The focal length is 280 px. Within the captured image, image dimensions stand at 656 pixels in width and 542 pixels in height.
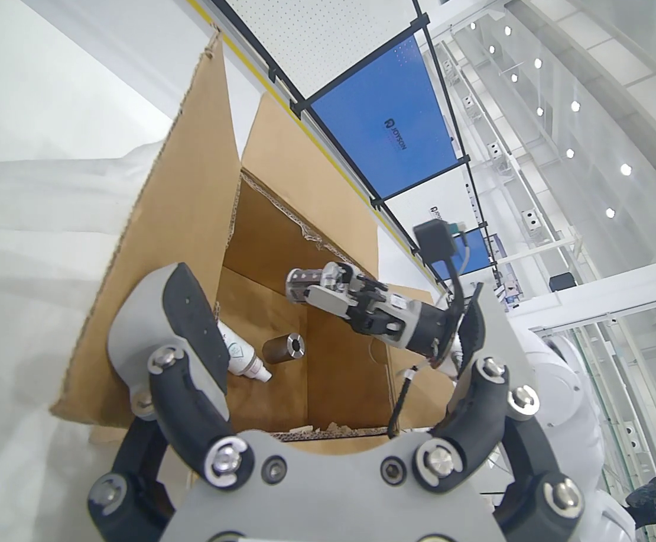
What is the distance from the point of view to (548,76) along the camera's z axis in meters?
4.957

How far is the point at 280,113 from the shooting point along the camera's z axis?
339 mm

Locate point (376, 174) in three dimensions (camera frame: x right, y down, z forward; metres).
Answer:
(0.531, -1.049, 3.040)

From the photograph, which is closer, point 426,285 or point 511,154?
point 426,285

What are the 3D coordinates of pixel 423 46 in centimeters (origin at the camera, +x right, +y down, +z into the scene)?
(72.3, -171.5, 206.3)

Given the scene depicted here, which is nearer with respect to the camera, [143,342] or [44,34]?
[143,342]

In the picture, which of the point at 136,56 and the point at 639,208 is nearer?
the point at 136,56

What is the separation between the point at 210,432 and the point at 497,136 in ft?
23.766

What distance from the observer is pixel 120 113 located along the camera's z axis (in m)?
0.358

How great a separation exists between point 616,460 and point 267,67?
331.01 inches

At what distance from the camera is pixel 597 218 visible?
511.6 cm

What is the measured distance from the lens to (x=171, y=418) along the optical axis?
2.64 inches

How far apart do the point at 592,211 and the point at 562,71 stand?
268.0 cm

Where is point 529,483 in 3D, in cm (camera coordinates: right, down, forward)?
(5.0, 5.3, 6.4)

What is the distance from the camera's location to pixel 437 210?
354.3 centimetres

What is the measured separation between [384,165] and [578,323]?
4.501 metres

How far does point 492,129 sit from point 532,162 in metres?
1.201

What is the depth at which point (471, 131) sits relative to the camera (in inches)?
226.65

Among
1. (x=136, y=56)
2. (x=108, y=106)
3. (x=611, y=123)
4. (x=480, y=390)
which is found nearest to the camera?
(x=480, y=390)

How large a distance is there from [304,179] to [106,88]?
0.937 ft

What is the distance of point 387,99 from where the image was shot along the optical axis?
7.580 feet

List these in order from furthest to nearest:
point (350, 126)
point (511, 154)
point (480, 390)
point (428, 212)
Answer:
point (511, 154)
point (428, 212)
point (350, 126)
point (480, 390)

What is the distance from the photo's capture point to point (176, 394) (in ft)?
0.231
